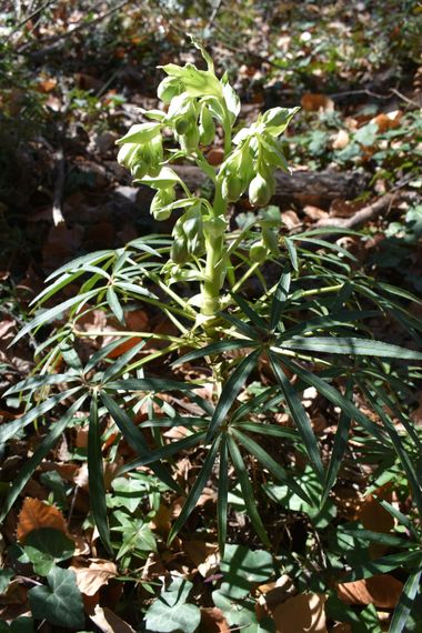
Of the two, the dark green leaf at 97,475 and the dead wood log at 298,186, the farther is the dead wood log.
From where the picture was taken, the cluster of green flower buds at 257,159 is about 26.1in away.
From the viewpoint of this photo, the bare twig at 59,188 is 43.3in away.
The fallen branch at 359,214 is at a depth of 43.4in.
